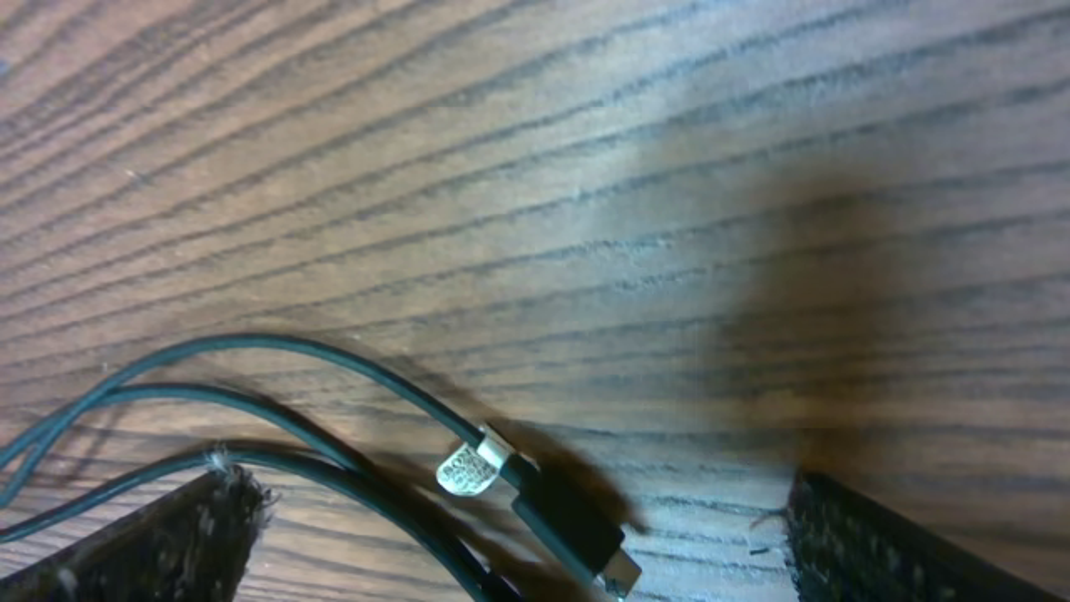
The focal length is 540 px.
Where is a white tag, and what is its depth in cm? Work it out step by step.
Location: (472, 465)
Endpoints: (460, 446), (493, 482)
Size in the image = √((493 - 460)² + (482 - 446)²) = 49 px
Physical size ≈ 1.1 cm
Distance from the camera = focal length × physical size / size in the image = 540 × 1.1 / 49 = 12.1 cm
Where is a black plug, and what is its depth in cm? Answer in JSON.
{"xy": [569, 522], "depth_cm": 10.6}
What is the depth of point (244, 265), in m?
0.133
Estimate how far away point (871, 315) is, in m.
0.089
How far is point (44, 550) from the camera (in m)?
0.190
